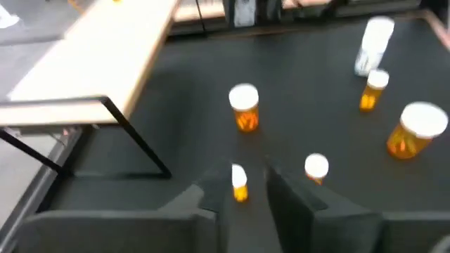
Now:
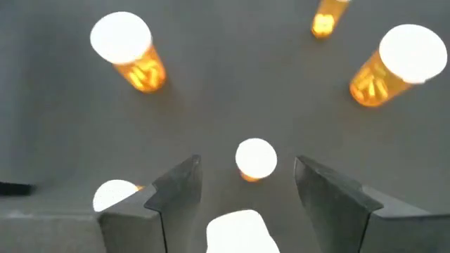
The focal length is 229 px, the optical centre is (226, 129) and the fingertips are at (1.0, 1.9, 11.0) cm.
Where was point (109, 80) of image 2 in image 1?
[225, 123]
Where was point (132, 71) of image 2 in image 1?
[240, 118]
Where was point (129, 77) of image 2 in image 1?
[237, 121]
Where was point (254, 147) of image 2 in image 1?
[316, 160]
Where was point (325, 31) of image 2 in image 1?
[368, 107]
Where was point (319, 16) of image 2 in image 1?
[365, 97]
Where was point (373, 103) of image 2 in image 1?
[405, 156]
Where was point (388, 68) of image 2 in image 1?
[408, 127]
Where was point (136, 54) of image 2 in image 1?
[249, 107]
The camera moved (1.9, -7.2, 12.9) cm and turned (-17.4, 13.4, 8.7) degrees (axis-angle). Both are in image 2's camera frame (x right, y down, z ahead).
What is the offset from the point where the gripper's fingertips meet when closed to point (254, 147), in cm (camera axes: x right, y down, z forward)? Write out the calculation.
In image 1: (316, 160)
Lens distortion: small
Corrected for the turn = (316, 160) rotated by (17.4, -13.4, -8.7) degrees = (257, 81)
Parallax in y = 81 − 147 = -66 px
Pixels from centre = 81 − 129 = -48 px
Depth = (focal length × move down − pixels from centre × move ahead) / parallax = (229 × (-7.2) − (-48) × 12.9) / (-66) = (-1648.8 − (-619.2)) / (-66) = -1029.6 / (-66) = 15.6 cm
Right of the camera = (x − centre x) × depth / focal length = (254 − 226) × 15.6 / 229 = 1.9 cm
Down from the camera = (y − centre y) × depth / focal length = (147 − 129) × 15.6 / 229 = 1.2 cm
Offset = (right, down, depth) − fingertips = (1.9, 1.2, 15.6) − (1.0, 1.9, 11.0) = (0.9, -0.7, 4.6) cm
Between the fingers? no
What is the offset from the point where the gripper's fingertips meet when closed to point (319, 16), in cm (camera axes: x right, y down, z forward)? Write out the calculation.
In image 1: (365, 97)
Lens distortion: small, but the parallax is too slight for a reliable depth
Depth ≈ 24.2 cm
Right of the camera = (x − centre x) × depth / focal length = (319 − 226) × 24.2 / 229 = 9.8 cm
Down from the camera = (y − centre y) × depth / focal length = (16 − 129) × 24.2 / 229 = -11.9 cm
Offset = (right, down, depth) − fingertips = (9.8, -11.9, 24.2) − (1.0, 1.9, 11.0) = (8.8, -13.8, 13.2) cm
Between the fingers? no
